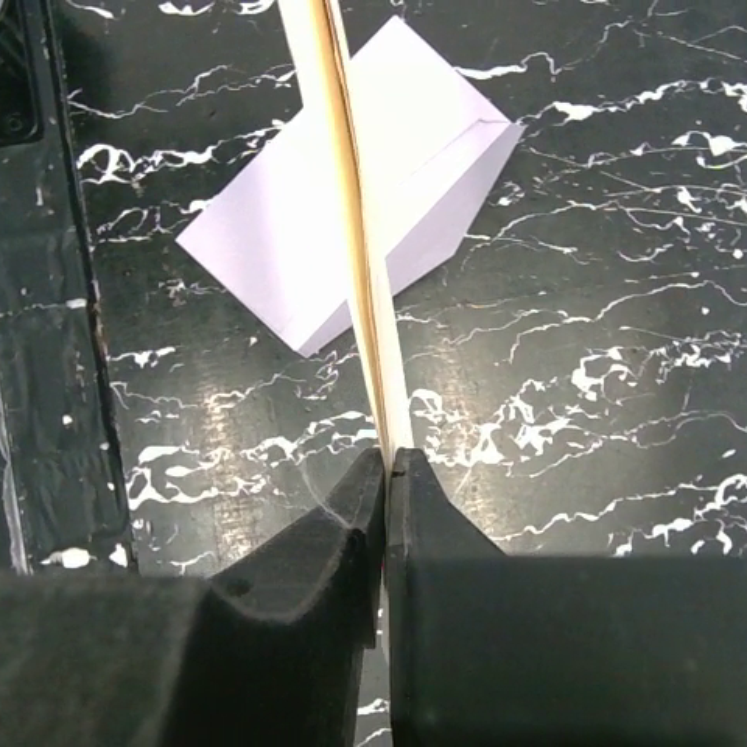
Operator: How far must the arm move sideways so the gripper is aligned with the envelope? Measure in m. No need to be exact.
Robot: right by 0.02 meters
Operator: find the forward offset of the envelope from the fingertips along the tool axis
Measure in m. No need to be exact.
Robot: 0.35 meters
